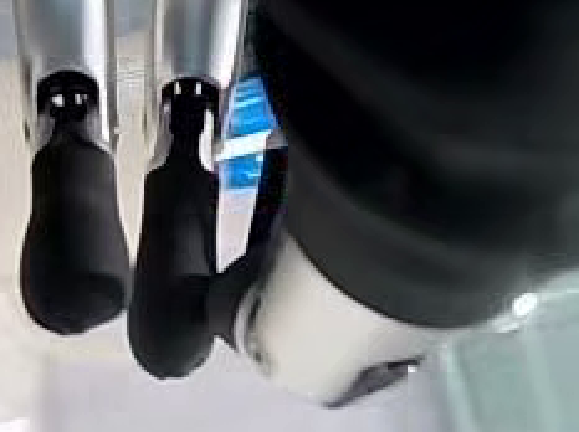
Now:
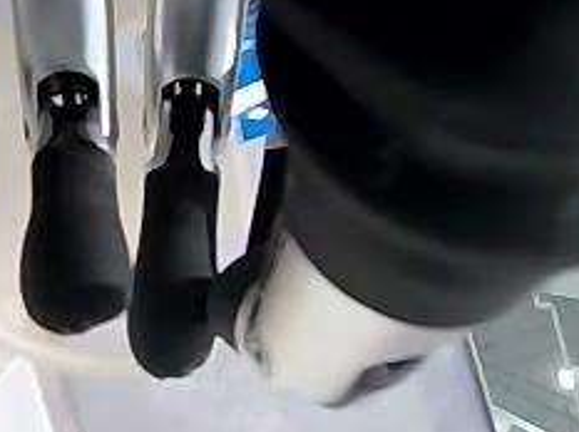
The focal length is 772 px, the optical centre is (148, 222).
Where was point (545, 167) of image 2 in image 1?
on the gripper
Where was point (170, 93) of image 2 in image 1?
on the gripper
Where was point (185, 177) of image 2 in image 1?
on the gripper
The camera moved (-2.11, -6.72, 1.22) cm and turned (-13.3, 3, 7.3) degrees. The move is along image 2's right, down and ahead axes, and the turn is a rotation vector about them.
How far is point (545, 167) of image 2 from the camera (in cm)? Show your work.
In image 1: it moves with the camera, so can't triangulate
Estimated depth: about 5.6 cm
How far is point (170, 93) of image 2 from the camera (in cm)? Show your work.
In image 1: it moves with the camera, so can't triangulate
Estimated depth: about 14.3 cm
